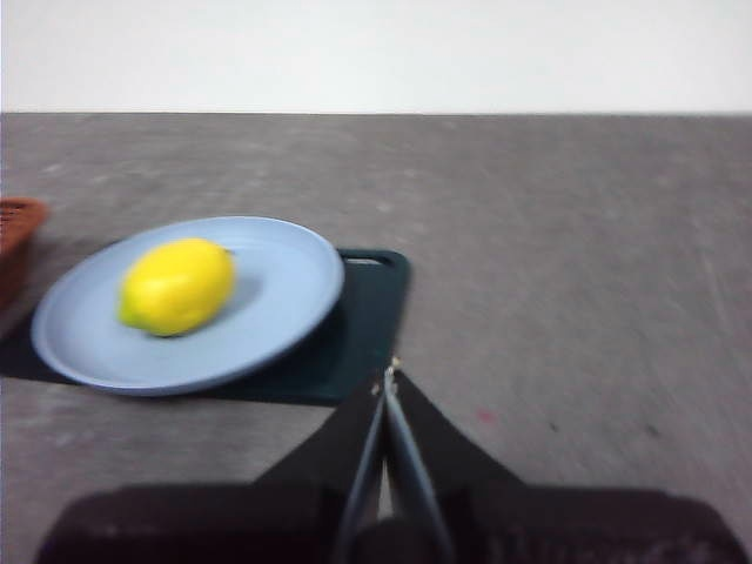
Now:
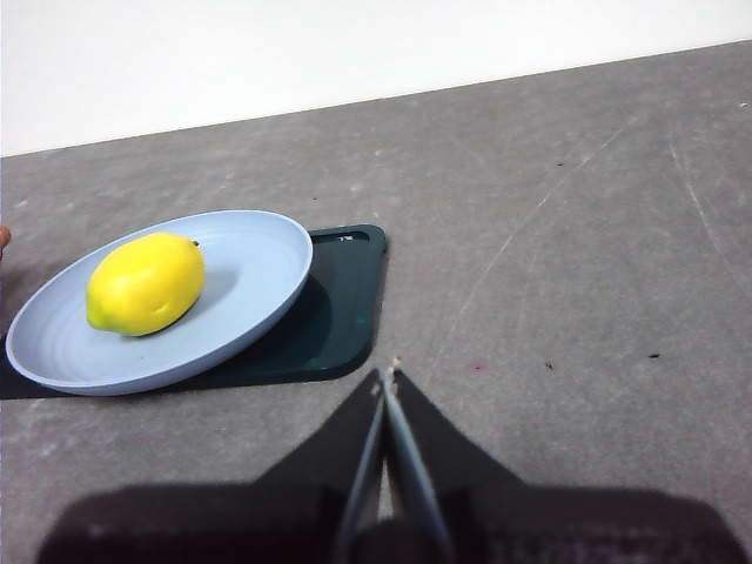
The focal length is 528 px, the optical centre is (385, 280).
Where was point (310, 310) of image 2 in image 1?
[329, 333]
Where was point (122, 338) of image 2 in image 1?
[147, 336]
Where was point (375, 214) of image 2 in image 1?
[401, 240]
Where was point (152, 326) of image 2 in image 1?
[177, 328]
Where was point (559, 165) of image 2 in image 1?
[586, 217]
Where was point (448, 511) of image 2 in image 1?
on the gripper
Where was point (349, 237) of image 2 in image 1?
[373, 262]
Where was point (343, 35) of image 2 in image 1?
[389, 48]
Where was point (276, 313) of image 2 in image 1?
[299, 336]
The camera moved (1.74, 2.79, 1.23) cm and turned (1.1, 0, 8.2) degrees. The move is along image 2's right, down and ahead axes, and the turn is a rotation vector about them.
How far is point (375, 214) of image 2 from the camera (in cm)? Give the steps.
In image 1: (401, 240)
Lens distortion: small
Without the rotation = (401, 240) rotated by (-1.1, 0, -8.2) degrees = (396, 248)
Disparity in y = 248 − 214 = 34 px
Pixels from centre = 248 − 280 = -32 px
Depth = (focal length × move down − pixels from centre × move ahead) ÷ disparity = (528 × 2.79 − (-32) × 1.23) ÷ 34 = (1473.12 − (-39.36)) ÷ 34 = 1512.48 ÷ 34 = 44.5 cm
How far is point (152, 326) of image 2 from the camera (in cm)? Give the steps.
In image 1: (177, 328)
Lens distortion: small
Without the rotation = (177, 328) rotated by (-1.1, 0, -8.2) degrees = (186, 367)
Disparity in y = 367 − 326 = 41 px
Pixels from centre = 367 − 280 = 87 px
Depth = (focal length × move down − pixels from centre × move ahead) ÷ disparity = (528 × 2.79 − 87 × 1.23) ÷ 41 = (1473.12 − 107.01) ÷ 41 = 1366.11 ÷ 41 = 33.3 cm
